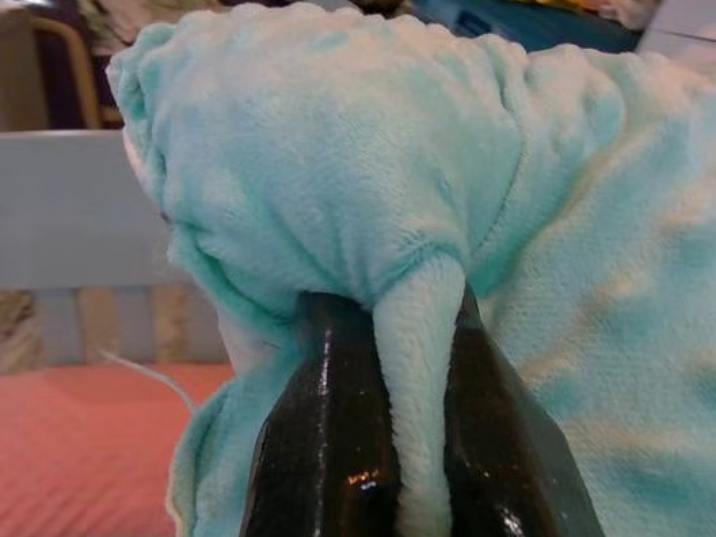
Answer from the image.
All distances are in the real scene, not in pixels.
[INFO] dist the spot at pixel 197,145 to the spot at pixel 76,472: 58 cm
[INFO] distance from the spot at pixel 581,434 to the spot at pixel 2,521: 61 cm
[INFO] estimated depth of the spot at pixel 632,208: 11 cm
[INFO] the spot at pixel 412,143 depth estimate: 8 cm
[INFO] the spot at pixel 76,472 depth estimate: 56 cm
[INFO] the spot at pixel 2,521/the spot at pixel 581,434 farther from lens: the spot at pixel 2,521
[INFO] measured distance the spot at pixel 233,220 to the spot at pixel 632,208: 8 cm
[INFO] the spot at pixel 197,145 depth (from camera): 9 cm
